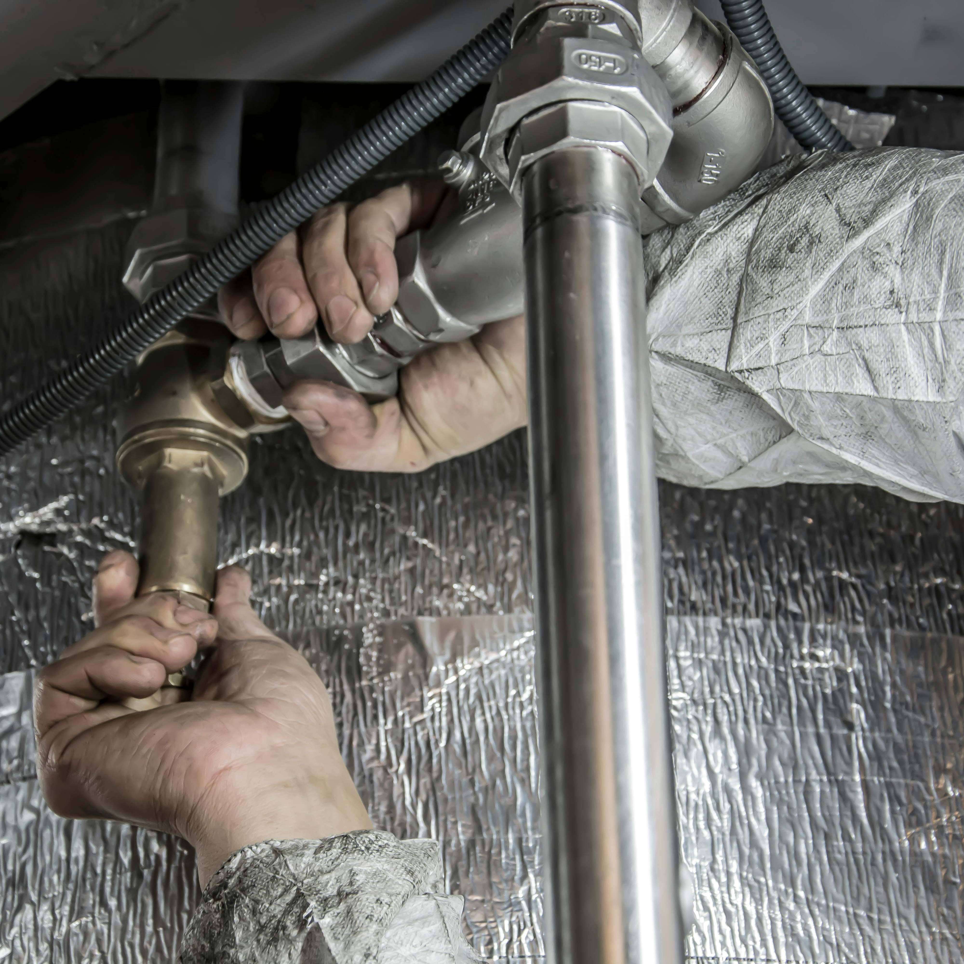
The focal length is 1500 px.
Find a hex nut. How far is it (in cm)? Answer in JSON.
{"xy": [574, 82], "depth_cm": 46.6}
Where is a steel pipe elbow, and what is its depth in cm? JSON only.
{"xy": [705, 116], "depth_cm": 55.9}
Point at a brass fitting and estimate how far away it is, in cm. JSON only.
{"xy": [183, 455], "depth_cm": 68.7}
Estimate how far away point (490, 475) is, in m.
0.750
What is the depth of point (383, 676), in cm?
70.8
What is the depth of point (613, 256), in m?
0.456
